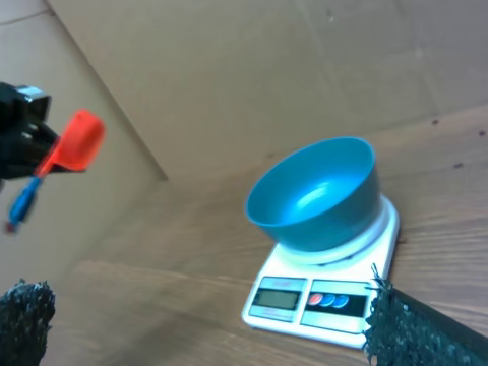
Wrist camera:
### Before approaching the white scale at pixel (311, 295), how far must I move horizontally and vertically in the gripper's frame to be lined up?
You'd move 10.5 centimetres to the right and 19.2 centimetres down.

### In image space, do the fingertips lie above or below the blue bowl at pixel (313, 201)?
In the camera image, the fingertips are below the blue bowl at pixel (313, 201).

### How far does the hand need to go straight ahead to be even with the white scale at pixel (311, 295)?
Looks like 20.6 centimetres.

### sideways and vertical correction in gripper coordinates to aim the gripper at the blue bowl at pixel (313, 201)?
The alignment correction needed for the blue bowl at pixel (313, 201) in gripper coordinates is 13.7 centimetres to the right and 14.8 centimetres down.

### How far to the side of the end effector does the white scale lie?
It's 10.5 centimetres to the right.

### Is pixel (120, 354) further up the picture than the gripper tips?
No.

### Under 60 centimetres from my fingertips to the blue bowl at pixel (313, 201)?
yes

